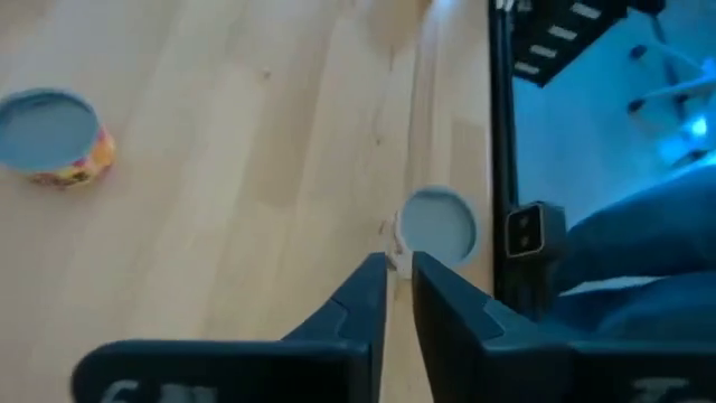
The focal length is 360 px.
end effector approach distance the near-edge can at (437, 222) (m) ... 0.157
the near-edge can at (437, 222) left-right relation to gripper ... right
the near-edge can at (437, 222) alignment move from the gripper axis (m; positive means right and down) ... 0.047, 0.050
